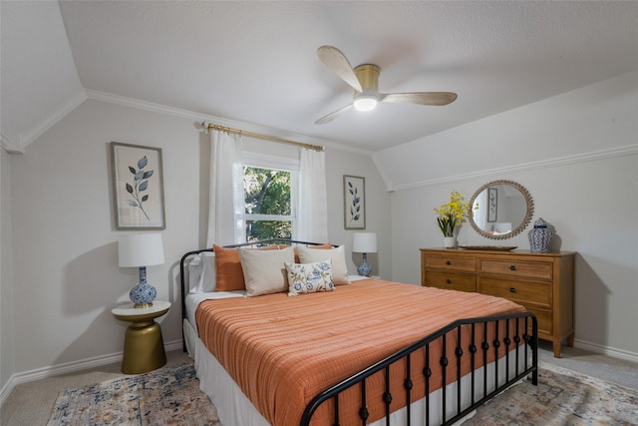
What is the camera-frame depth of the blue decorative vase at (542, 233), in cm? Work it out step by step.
Edge pixels: (540, 217), (540, 253)
Real span across the line of sight ≈ 37.0 cm
Span in the image = 253 - 217 = 36 px
Focal length ≈ 300 px
Distance from the camera = focal length * real span / span in the image = 300 * 37.0 / 36 = 308.3 cm
